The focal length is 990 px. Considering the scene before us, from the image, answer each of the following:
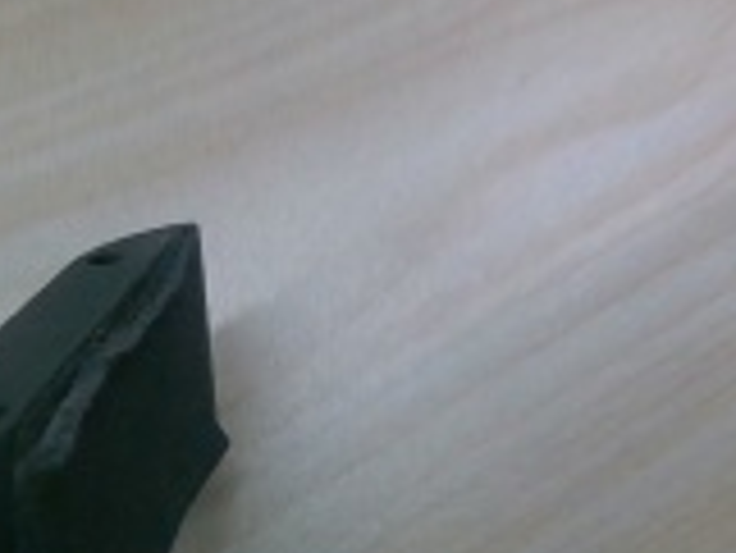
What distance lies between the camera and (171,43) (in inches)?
5.02

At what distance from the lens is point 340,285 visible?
11.9 cm

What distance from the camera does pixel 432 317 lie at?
0.118 m

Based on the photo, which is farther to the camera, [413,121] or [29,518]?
[413,121]

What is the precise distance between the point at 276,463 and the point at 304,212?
3.0 centimetres

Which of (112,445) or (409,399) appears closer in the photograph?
(112,445)

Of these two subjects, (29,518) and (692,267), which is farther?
(692,267)

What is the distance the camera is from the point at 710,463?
0.374 ft

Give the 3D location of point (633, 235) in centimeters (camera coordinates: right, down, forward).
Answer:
(3.3, -0.5, 12.1)

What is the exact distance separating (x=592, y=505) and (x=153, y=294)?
58 mm

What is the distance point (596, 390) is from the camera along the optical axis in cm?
11.6

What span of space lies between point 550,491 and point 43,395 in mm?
64

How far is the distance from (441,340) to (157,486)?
0.147ft

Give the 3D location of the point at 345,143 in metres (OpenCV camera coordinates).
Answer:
(-0.003, -0.017, 0.124)

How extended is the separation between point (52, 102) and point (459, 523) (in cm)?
7.1

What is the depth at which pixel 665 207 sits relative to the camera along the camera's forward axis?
0.402 ft

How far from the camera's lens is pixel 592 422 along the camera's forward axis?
11.5 centimetres

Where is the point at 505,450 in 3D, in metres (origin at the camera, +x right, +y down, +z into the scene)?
(0.016, 0.020, 0.114)

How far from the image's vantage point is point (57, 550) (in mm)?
67

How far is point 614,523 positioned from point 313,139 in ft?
0.192

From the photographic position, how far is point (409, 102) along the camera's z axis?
0.126m
